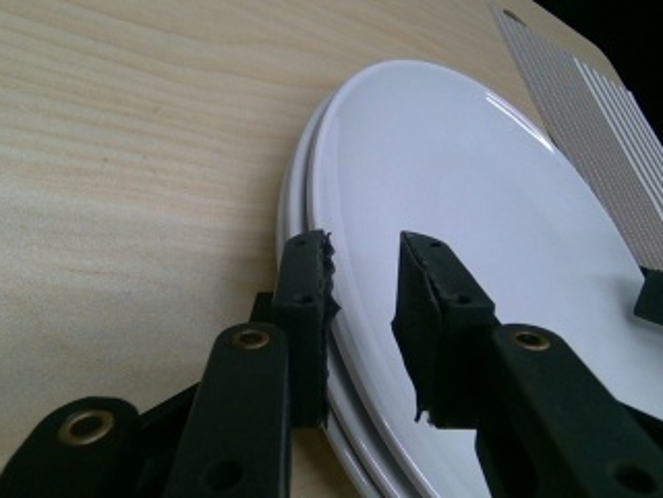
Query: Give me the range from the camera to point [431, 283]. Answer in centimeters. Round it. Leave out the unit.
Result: 8
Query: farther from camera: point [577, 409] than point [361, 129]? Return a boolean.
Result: false
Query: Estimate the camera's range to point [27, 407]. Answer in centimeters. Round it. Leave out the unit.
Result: 9
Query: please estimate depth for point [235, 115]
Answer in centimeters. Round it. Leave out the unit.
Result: 16
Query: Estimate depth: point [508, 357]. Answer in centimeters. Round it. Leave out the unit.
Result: 6
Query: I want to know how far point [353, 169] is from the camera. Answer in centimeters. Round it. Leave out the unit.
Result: 17
